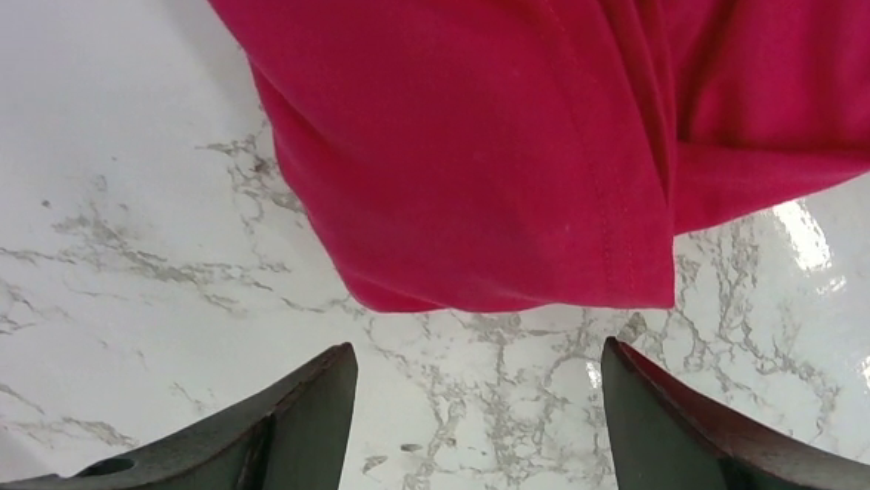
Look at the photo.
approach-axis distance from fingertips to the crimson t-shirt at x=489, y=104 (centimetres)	5.6
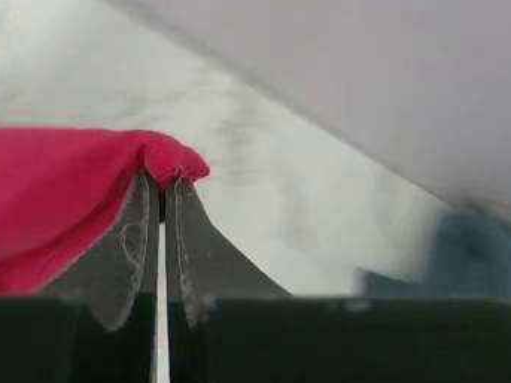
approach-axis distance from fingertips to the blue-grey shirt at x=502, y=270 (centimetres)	12.5
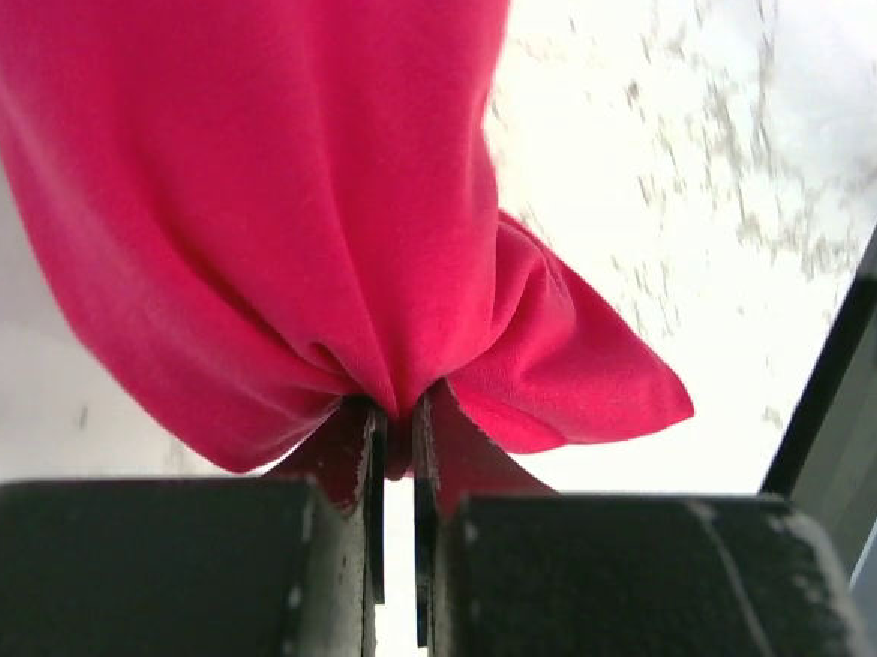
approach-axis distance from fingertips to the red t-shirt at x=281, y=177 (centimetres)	2.0
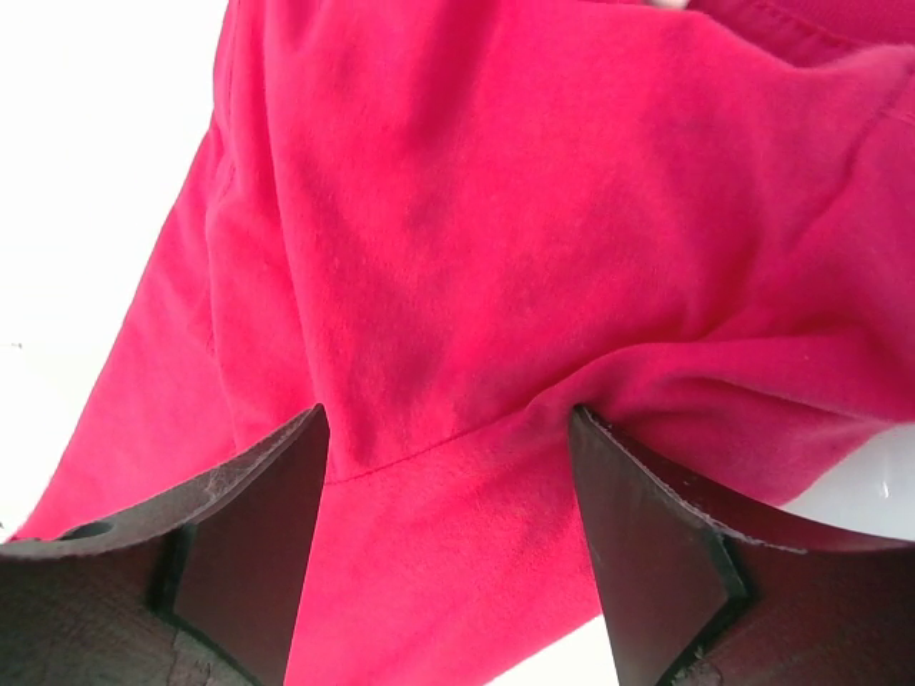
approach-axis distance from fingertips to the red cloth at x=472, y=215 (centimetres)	3.9
